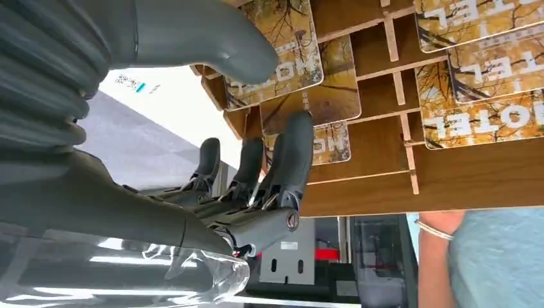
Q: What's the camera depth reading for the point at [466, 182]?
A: 19.3 cm
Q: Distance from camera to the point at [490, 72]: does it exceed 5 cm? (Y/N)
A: Y
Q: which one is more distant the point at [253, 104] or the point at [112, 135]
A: The point at [112, 135]
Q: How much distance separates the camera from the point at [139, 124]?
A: 202.5 cm
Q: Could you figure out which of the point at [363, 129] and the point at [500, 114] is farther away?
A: The point at [363, 129]
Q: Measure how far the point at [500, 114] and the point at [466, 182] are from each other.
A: 8.0 cm
